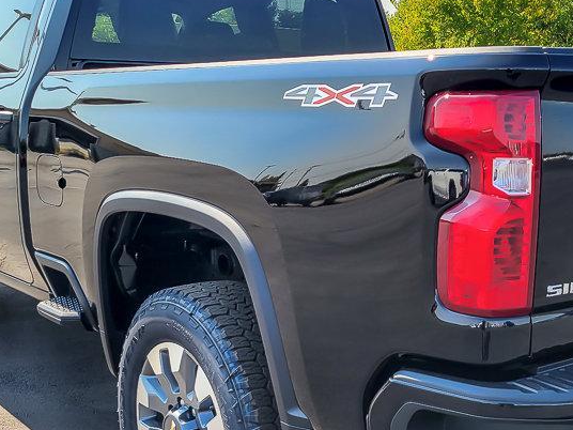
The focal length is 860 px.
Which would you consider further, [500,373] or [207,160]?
[207,160]

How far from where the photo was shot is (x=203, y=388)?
8.42 ft

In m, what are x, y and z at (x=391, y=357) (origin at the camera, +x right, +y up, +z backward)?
(0.25, -0.33, -1.99)

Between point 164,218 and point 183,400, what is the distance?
0.67 m

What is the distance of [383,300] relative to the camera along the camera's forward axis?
199cm

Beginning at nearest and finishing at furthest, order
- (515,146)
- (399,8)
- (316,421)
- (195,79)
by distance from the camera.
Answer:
(515,146), (316,421), (195,79), (399,8)

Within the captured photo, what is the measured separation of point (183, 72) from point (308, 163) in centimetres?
68

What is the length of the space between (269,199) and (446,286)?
585 millimetres

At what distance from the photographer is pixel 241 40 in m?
3.94

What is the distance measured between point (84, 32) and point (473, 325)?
7.73 ft

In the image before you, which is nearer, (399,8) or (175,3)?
(175,3)

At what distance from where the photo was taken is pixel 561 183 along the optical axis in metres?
1.88

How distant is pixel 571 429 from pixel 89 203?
6.18 ft

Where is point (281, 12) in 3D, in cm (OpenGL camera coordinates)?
(-2, 95, -410)

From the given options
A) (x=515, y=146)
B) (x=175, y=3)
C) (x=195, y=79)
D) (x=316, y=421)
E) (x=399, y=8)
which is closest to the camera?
(x=515, y=146)

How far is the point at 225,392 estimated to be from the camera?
2.40m

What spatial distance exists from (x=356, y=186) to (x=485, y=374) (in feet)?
1.74

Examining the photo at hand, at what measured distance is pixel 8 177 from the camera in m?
3.69

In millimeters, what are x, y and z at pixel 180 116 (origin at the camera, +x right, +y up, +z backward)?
(-315, 294, -2612)

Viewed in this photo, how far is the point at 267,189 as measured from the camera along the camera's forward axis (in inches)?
89.2

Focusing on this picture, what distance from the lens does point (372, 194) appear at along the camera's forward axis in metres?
2.00

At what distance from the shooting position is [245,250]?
2.33 meters

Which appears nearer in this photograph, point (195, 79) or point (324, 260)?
point (324, 260)
